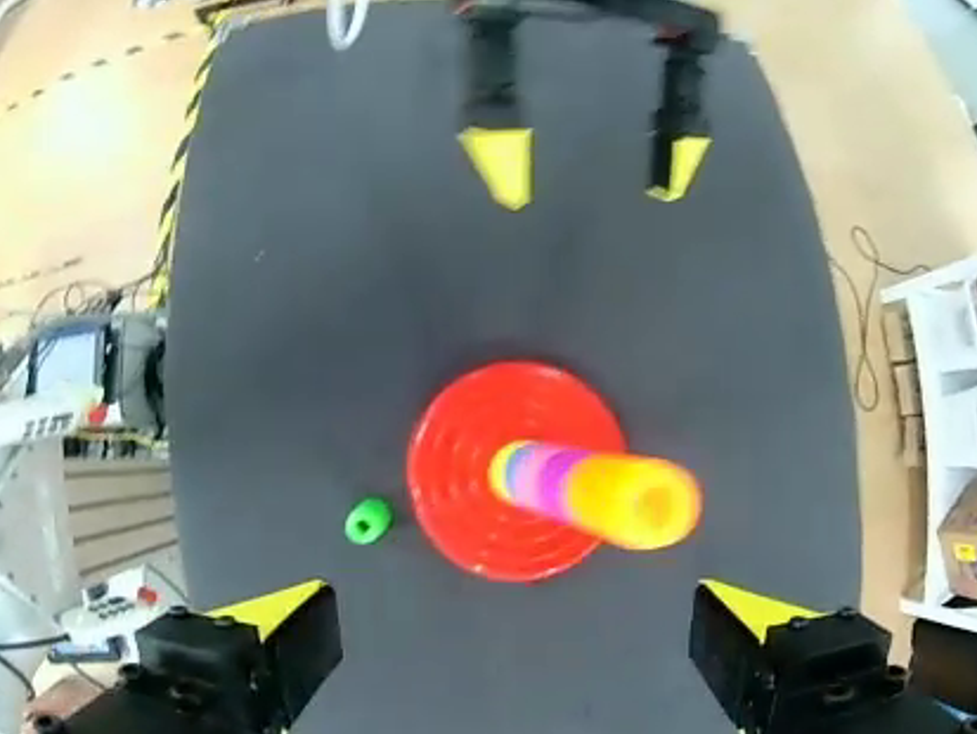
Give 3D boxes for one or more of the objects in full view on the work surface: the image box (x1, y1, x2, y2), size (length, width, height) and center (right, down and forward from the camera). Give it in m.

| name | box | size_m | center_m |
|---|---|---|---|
| green ring | [345, 497, 393, 545] | [0.029, 0.026, 0.056] | [-0.088, 0.108, 0.350] |

